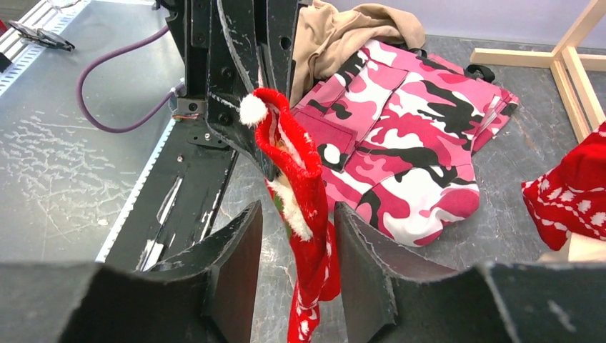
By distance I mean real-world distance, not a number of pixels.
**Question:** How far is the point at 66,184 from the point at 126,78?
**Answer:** It comes to 22.5 centimetres.

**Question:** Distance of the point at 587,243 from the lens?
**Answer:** About 25.6 centimetres.

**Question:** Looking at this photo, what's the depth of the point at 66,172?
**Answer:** 46.3 centimetres.

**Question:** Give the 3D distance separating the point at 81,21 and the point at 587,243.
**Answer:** Around 91.5 centimetres.

